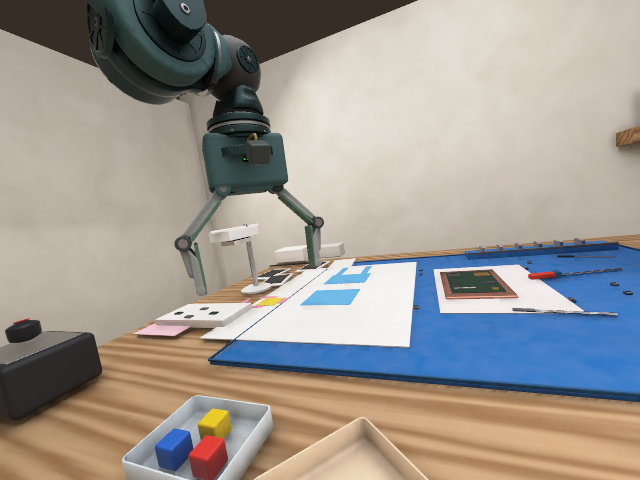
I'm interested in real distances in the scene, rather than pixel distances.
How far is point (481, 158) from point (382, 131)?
2.336ft

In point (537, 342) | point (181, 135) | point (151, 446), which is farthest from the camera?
point (181, 135)

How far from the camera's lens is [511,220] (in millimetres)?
1841

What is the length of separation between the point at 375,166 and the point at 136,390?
1.948 m

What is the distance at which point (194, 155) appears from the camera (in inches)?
103.41

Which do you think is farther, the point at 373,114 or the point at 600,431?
the point at 373,114

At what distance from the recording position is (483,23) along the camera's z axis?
1.736m

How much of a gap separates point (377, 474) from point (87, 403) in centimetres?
60.2

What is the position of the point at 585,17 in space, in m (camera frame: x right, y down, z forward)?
(1.539, -1.290, 1.567)

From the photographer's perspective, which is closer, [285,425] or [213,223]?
[285,425]

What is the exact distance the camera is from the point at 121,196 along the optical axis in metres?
1.950

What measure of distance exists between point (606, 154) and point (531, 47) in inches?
31.25

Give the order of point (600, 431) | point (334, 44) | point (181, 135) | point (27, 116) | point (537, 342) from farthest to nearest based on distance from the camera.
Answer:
point (181, 135)
point (334, 44)
point (27, 116)
point (537, 342)
point (600, 431)

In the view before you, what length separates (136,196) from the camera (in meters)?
2.052

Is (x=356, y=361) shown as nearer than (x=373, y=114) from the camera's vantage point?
Yes

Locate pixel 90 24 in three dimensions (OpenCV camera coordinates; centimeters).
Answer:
(-23.7, -22.3, 28.0)

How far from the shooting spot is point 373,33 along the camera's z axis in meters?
1.968

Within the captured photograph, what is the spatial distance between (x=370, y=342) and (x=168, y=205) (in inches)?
89.04

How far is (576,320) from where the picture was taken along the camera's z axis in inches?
22.90

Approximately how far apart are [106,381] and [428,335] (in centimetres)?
75.8

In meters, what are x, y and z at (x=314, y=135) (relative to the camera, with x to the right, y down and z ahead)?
(-0.045, -0.864, 2.234)

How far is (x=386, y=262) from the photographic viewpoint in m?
1.414

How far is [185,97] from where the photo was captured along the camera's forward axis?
8.624 feet
